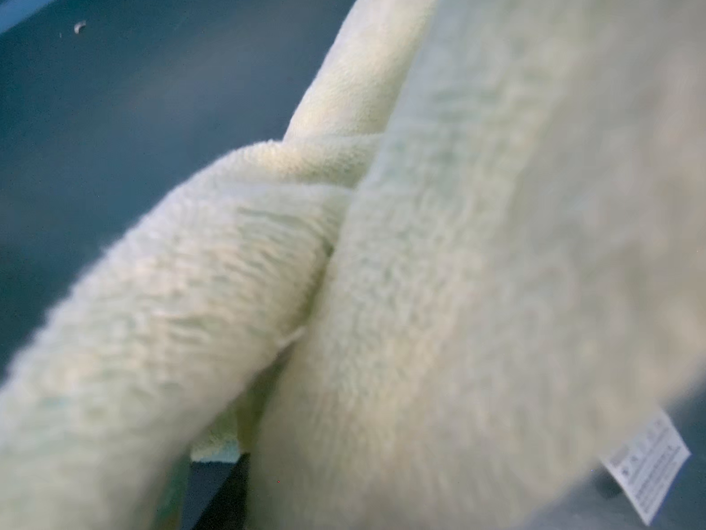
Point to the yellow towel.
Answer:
(451, 274)

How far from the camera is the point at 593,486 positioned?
10.7 centimetres

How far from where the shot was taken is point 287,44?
19.5 centimetres

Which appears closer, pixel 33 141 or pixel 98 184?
pixel 98 184

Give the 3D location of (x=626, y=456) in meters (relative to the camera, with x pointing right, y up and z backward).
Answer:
(0.091, -0.060, -0.108)

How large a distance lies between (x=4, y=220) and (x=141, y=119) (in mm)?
112

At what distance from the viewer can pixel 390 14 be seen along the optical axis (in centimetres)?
10.2

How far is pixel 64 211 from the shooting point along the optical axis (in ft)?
0.57

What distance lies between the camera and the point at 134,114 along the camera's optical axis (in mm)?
194

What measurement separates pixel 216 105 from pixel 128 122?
6.6cm

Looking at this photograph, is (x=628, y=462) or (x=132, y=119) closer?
(x=628, y=462)

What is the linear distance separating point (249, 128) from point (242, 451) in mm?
161

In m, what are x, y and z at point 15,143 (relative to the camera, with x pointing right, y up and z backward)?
(-0.253, 0.086, -0.202)

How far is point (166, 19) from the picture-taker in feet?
0.73

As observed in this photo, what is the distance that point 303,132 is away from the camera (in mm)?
110

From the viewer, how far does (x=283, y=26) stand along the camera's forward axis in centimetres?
20.1

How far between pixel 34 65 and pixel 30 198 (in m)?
0.13

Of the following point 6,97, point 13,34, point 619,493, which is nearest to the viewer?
point 619,493
